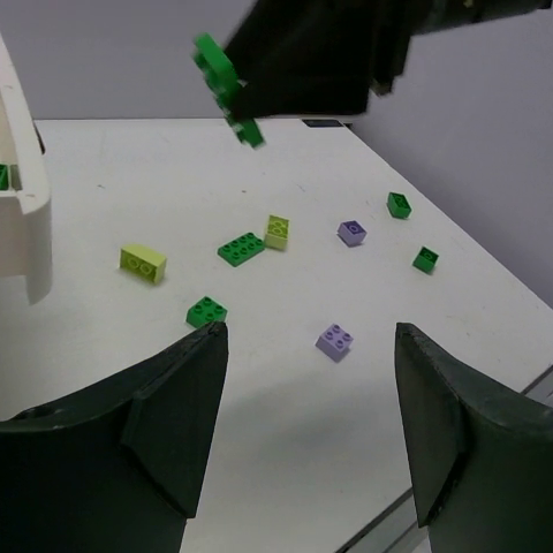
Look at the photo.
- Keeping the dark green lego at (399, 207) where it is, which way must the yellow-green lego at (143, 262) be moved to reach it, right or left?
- right
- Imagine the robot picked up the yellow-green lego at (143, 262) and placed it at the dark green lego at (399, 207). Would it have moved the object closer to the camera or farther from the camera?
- farther
